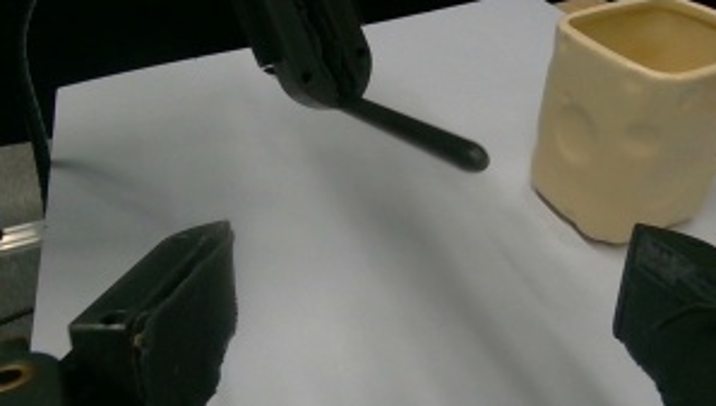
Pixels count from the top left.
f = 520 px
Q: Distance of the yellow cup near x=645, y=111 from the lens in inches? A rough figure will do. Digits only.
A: 9
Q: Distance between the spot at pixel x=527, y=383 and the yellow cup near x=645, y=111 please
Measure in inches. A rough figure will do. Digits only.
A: 5
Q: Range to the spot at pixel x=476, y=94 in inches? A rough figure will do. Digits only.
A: 17
